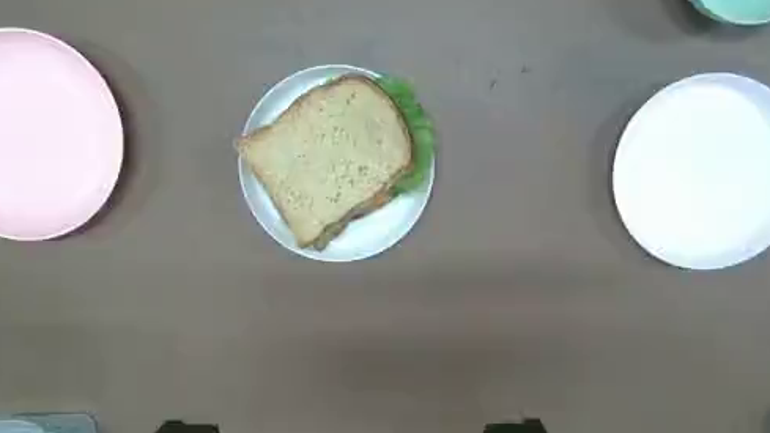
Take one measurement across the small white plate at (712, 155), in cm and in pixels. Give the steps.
Real size ≈ 18.3 cm
Edges: (710, 74), (710, 268)
Apparent size = 268 - 74 = 194 px
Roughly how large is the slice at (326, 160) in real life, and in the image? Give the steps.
Real size ≈ 13.7 cm
Edges: (272, 199), (398, 110)
Apparent size = sqrt((398 - 272)^2 + (199 - 110)^2) = 154 px
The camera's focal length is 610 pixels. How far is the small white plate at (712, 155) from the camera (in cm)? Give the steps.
Depth = focal length * real size / apparent size = 610 * 18.3 / 194 = 57.5 cm
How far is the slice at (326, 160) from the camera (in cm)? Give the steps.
Depth = focal length * real size / apparent size = 610 * 13.7 / 154 = 54.3 cm
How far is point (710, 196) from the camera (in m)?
0.58
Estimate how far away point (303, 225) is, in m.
0.54
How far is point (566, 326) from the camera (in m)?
0.61
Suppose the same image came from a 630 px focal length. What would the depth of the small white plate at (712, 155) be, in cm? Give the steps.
Depth = focal length * real size / apparent size = 630 * 18.3 / 194 = 59.4 cm
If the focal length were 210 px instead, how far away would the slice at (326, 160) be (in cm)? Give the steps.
Depth = focal length * real size / apparent size = 210 * 13.7 / 154 = 18.7 cm
